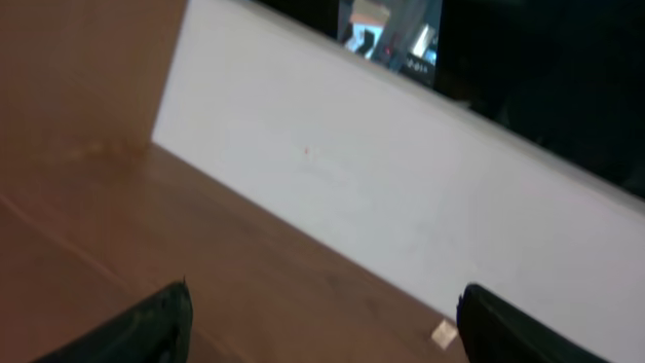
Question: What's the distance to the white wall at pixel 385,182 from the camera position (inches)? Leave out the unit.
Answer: 25.7

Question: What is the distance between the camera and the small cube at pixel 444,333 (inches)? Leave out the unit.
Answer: 23.3

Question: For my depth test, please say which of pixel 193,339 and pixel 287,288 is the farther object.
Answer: pixel 287,288

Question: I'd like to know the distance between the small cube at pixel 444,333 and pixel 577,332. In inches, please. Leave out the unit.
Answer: 10.8

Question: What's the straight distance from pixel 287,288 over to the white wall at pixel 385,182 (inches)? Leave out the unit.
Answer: 10.7

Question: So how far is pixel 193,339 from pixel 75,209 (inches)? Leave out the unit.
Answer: 11.1

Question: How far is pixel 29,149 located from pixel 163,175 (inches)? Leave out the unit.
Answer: 8.3

